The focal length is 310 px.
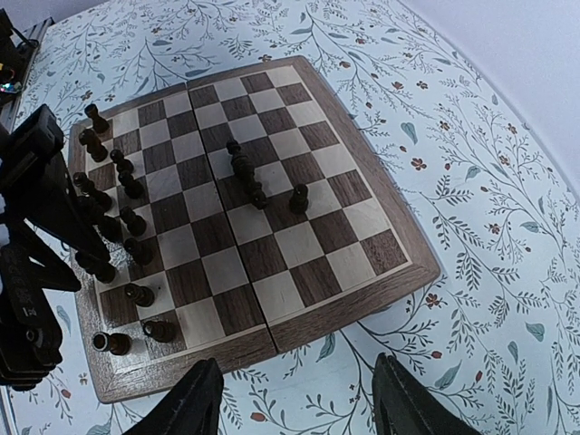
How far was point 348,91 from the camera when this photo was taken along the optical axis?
0.346m

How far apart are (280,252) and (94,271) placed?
0.464 feet

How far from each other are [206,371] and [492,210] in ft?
1.045

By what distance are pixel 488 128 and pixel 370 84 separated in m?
0.169

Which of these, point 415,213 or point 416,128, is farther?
point 416,128

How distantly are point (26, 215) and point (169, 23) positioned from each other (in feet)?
1.454

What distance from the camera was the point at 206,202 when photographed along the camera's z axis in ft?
0.795

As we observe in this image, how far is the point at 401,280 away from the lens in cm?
22.3

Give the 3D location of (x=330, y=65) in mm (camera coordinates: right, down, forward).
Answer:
(50, -194, 367)

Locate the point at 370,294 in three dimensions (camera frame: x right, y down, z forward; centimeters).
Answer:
(5.8, 5.8, 21.7)

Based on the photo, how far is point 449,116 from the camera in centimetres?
34.2

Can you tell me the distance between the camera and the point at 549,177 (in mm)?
315

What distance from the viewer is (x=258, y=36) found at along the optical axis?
1.290ft

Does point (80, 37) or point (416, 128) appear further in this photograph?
point (80, 37)

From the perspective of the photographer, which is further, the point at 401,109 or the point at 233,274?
the point at 401,109

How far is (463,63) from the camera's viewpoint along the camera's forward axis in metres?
0.404

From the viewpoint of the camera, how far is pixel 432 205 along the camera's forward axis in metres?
0.283

